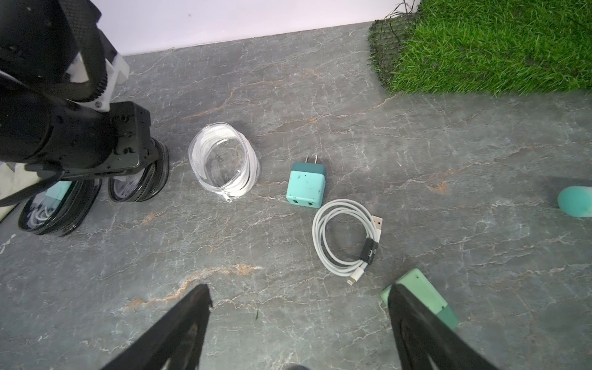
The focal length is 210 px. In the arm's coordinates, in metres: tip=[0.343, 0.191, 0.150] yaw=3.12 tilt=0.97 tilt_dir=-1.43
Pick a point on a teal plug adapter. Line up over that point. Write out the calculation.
Teal plug adapter: at (307, 175)
Spot straight below the gripper: (327, 298)
Offset right in the image ≈ -0.015 m
Offset up in the image ≈ 0.121 m
Image right, in the arm's axes = (cos(yaw), sin(yaw)) = (cos(3.12), sin(3.12)) = (-1.000, 0.022)
Image up, in the arm's axes = (-sin(yaw), cos(yaw)) = (-0.022, -1.000)
Move = offset right × image right + offset up × image up = -0.015 × (-1.000, 0.022) + 0.121 × (-0.022, -1.000) = (0.012, -0.121) m
Goal = tip + move = (0.343, 0.191) + (0.012, -0.121) = (0.355, 0.070) m
Distance to move = √(0.012² + (-0.121)²) = 0.122 m
Already lined up (within 0.02 m)? 0.122 ≥ 0.02, so no
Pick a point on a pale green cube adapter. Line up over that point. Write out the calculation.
Pale green cube adapter: at (414, 280)
Spot straight below the gripper: (327, 298)
Offset right in the image ≈ 0.080 m
Offset up in the image ≈ 0.014 m
Image right, in the arm's axes = (cos(yaw), sin(yaw)) = (cos(3.12), sin(3.12)) = (-1.000, 0.022)
Image up, in the arm's axes = (-sin(yaw), cos(yaw)) = (-0.022, -1.000)
Move = offset right × image right + offset up × image up = 0.080 × (-1.000, 0.022) + 0.014 × (-0.022, -1.000) = (-0.080, -0.012) m
Goal = tip + move = (0.343, 0.191) + (-0.080, -0.012) = (0.263, 0.179) m
Distance to move = √((-0.080)² + (-0.012)²) = 0.081 m
Already lined up (within 0.02 m)? 0.081 ≥ 0.02, so no
